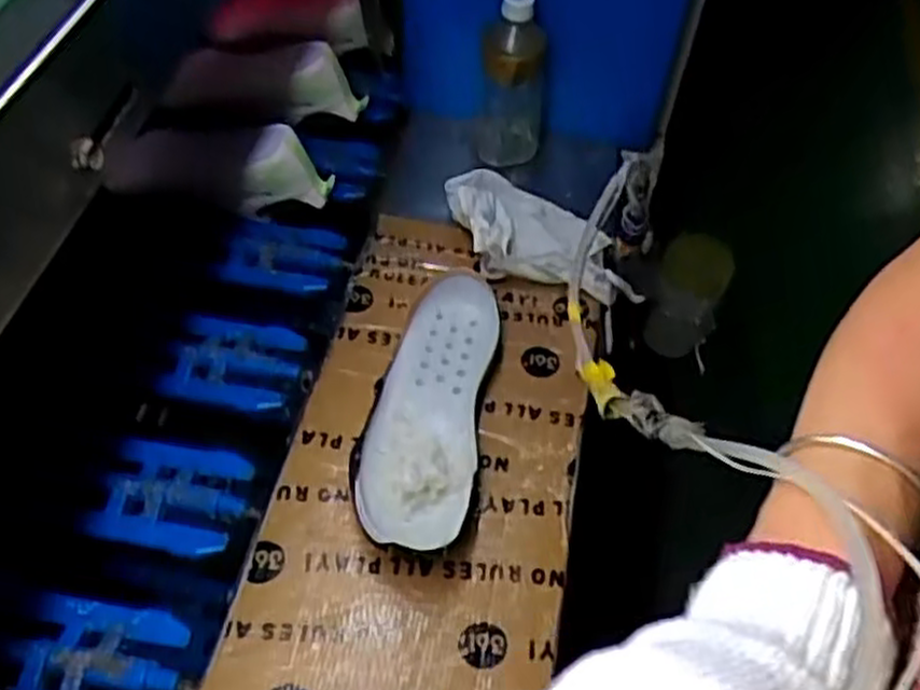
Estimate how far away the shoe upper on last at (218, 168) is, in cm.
86.7
